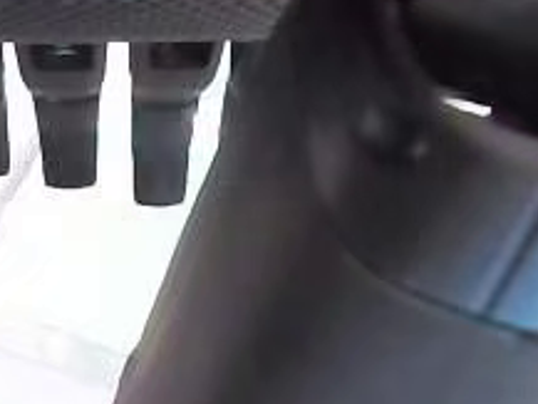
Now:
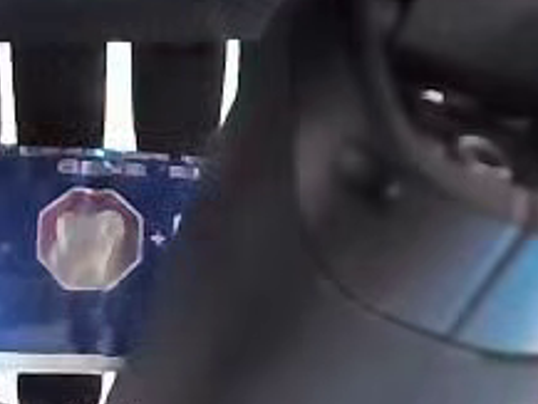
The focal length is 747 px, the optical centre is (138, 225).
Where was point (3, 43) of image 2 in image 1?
on the gripper
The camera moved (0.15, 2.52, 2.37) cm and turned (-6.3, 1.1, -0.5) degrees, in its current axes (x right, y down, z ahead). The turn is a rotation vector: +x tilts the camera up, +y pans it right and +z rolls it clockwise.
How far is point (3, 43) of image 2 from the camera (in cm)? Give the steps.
Same point in image 1: it moves with the camera, so can't triangulate
Depth by eye ≈ 5.8 cm
